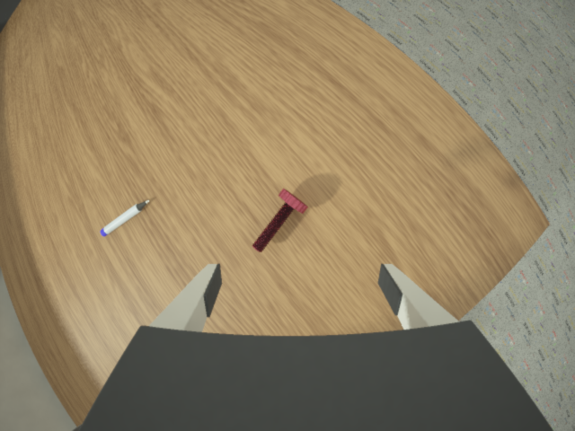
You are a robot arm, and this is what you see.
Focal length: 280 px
[request] In this picture, how far from the camera is the spot at pixel 0,352? A rough figure will do.
[reply] Roughly 0.34 metres from the viewpoint.
[request] In this picture, how far from the camera is the bolt at 279,218? A rough figure will do.
[reply] Roughly 0.26 metres from the viewpoint.
[request] In this picture, how far from the camera is the spot at pixel 85,287? A rough figure will do.
[reply] Roughly 0.35 metres from the viewpoint.
[request] In this picture, how far from the camera is the pen at 123,218? A rough figure will do.
[reply] Roughly 0.32 metres from the viewpoint.
[request] In this picture, how far from the camera is the spot at pixel 455,188? A rough figure will do.
[reply] Roughly 0.24 metres from the viewpoint.
[request] In this picture, how far from the camera is the spot at pixel 326,143? A rough figure will do.
[reply] Roughly 0.27 metres from the viewpoint.
[request] If you measured from the camera, how much farther would the spot at pixel 245,2 be than the spot at pixel 420,94? A rough figure will do.
[reply] Just about 0.05 metres.
[request] Tell me the distance from the viewpoint to the spot at pixel 190,9. A rough figure will do.
[reply] Around 0.32 metres.
